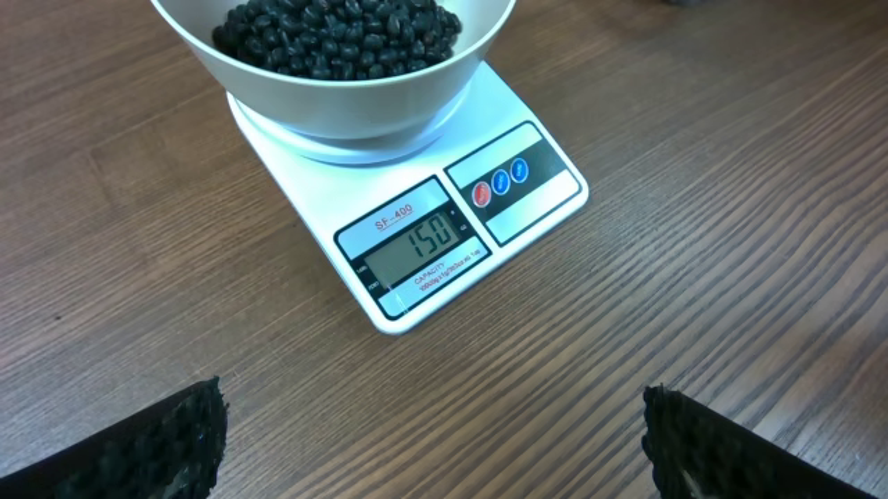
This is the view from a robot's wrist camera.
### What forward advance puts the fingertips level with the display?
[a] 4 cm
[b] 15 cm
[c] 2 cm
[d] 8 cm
b

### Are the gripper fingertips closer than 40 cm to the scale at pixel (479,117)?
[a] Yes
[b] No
a

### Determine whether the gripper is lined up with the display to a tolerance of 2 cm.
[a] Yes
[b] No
b

